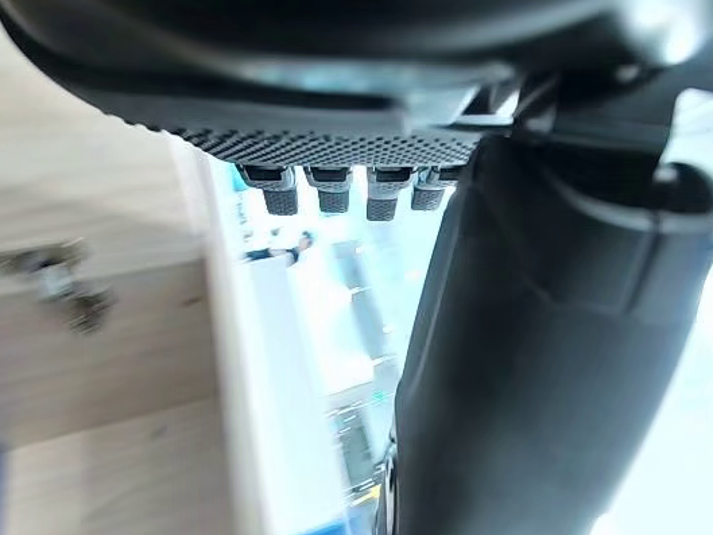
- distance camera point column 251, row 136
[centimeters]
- approximately 6.6 cm
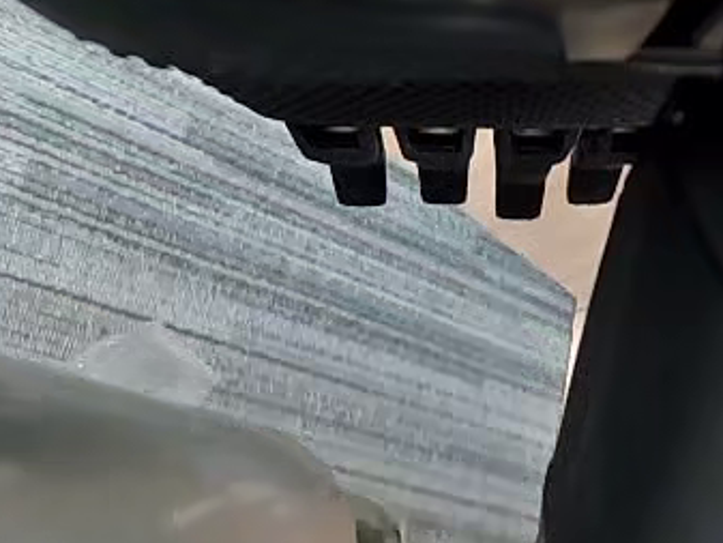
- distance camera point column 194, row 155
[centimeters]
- approximately 54.7 cm
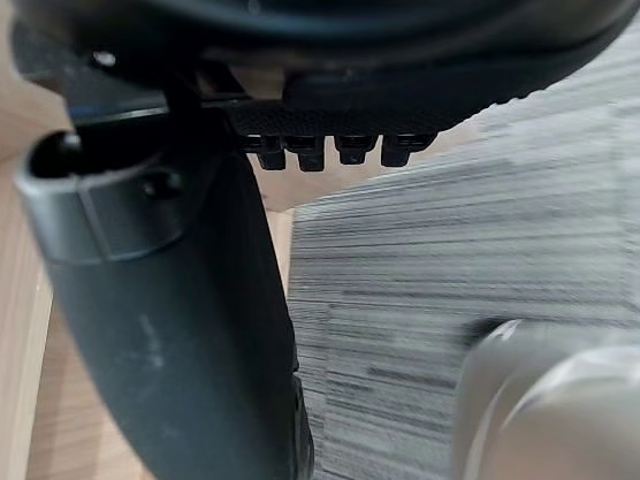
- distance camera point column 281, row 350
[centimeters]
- approximately 6.5 cm
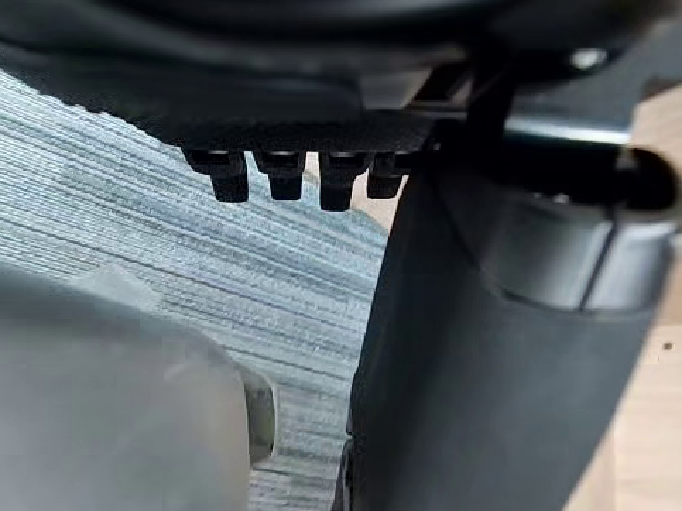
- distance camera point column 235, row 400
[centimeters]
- approximately 9.7 cm
